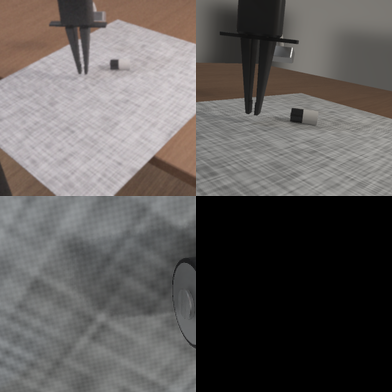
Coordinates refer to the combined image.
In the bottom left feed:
**Question:** Guess how far the spot at [176, 249] is from the lens. Give it in inches. A rough figure will do.
**Answer:** ~5 in

**Question:** Report the depth value at the spot at [125, 384]. Give it in inches. A rough figure will do.
**Answer:** ~5 in

**Question:** Work out how far the spot at [51, 274] is from the camera's viewpoint. Give it in inches. A rough figure will do.
**Answer:** ~4 in

